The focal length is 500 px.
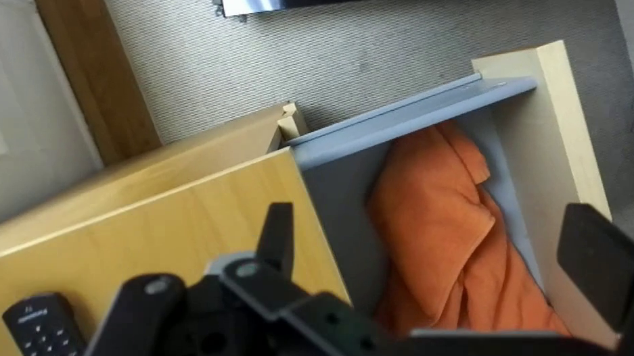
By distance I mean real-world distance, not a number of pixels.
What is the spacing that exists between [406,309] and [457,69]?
0.67 metres

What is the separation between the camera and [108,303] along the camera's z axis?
1.463 feet

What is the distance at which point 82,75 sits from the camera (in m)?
1.12

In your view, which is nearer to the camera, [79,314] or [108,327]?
[108,327]

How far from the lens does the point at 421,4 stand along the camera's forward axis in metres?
1.10

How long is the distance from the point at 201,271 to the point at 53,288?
128 millimetres

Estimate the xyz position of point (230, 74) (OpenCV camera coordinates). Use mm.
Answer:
(-196, -236, 1130)

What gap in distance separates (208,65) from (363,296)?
2.211 feet

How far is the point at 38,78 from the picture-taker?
3.305 feet

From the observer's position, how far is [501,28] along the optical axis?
1103mm

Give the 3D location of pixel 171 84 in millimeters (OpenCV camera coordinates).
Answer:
(-330, -213, 1133)

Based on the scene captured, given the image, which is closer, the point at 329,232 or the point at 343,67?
the point at 329,232

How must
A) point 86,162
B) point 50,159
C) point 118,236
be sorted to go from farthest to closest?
point 86,162, point 50,159, point 118,236

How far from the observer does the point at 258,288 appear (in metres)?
0.11

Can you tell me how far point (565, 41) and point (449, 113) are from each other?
0.79 m

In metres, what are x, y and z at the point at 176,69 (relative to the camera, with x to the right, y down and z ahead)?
(-0.317, -0.245, 1.127)

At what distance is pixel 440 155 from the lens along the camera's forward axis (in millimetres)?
604

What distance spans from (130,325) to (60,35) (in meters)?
1.19

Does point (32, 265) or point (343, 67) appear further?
point (343, 67)

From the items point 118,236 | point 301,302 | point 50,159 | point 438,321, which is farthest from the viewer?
point 50,159

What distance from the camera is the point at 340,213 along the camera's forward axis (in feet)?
2.23

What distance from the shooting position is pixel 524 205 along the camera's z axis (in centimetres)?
63.7

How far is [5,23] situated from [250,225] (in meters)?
0.81
